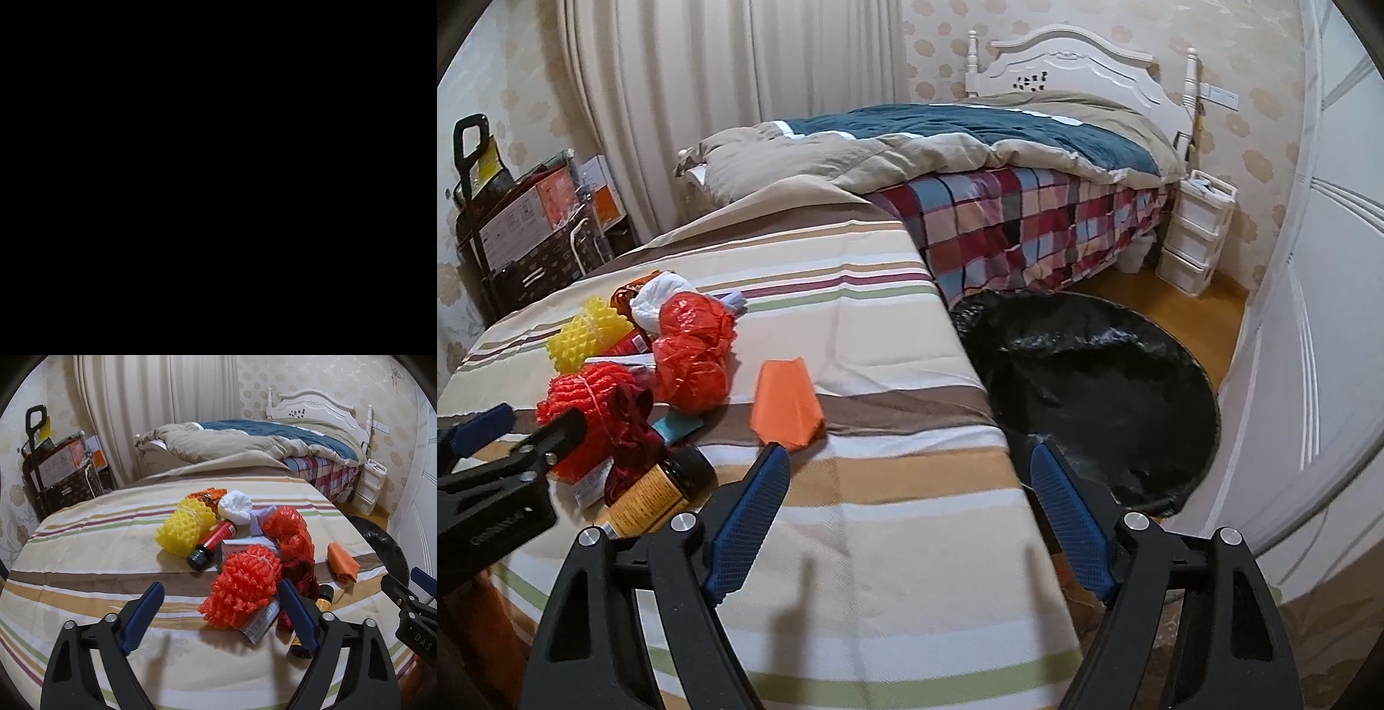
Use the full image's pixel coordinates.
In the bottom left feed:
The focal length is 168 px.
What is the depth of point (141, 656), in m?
0.107
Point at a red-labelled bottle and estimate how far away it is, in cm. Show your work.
Pixel: (213, 543)
Edges: (192, 568), (232, 521)
Apparent size = √((232 − 192)² + (568 − 521)²) = 62 px
Real size ≈ 7.2 cm
Distance from the camera = focal length × real size / apparent size = 168 × 7.2 / 62 = 19.5 cm
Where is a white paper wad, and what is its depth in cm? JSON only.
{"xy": [236, 507], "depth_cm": 20.9}
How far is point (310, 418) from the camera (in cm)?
152.4
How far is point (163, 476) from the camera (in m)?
0.369
